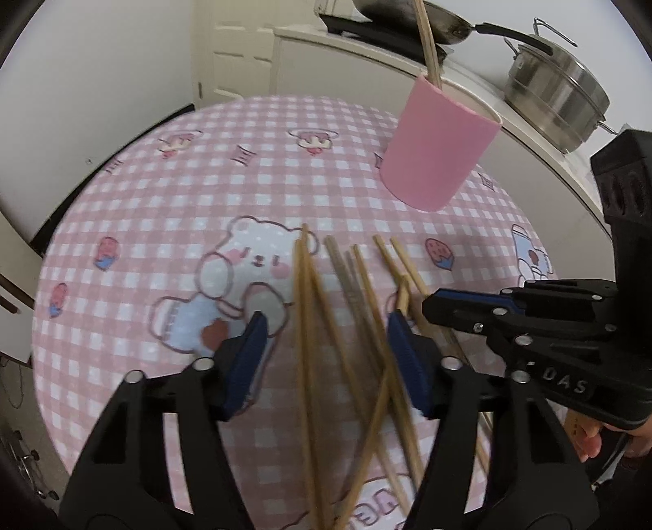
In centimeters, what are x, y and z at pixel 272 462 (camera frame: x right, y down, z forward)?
(-3.0, 11.5, 9.9)

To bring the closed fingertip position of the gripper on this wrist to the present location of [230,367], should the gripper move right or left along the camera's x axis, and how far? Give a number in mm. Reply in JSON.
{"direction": "left", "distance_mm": 33}

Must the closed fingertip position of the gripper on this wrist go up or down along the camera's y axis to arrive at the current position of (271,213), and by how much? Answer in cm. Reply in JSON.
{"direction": "up", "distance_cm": 6.4}

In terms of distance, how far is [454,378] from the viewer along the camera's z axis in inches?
2.57

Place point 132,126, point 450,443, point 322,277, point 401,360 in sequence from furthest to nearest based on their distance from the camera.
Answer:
point 132,126 → point 322,277 → point 401,360 → point 450,443

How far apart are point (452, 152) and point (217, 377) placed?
19.9cm

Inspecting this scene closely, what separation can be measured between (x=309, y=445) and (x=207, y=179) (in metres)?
0.21

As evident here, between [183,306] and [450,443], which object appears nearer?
[450,443]

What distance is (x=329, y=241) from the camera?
182 mm

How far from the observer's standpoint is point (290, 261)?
0.17m

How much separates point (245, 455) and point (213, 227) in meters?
0.15

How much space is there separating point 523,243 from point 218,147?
0.35 meters

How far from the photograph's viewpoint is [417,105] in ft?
0.53

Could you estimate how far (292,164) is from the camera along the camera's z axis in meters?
0.22

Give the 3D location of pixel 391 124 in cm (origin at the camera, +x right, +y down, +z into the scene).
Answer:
(8.4, -17.0, 30.2)

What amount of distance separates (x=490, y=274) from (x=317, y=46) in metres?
0.49

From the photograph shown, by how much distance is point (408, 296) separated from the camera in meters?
0.17

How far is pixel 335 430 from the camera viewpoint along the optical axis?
11.6cm

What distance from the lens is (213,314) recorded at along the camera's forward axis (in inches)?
5.47

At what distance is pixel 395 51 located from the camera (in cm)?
37.4

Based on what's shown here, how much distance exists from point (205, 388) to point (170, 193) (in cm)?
17.6

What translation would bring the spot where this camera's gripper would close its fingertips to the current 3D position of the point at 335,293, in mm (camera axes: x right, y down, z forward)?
(4, -7, 32)

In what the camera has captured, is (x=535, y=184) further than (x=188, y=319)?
Yes

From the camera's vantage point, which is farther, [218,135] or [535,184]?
[535,184]

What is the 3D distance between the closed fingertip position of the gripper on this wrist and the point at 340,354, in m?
0.03

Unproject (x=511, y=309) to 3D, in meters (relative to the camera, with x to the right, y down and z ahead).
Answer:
(0.091, 0.029, 0.100)

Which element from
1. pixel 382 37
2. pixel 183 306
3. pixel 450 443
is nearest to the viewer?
pixel 450 443
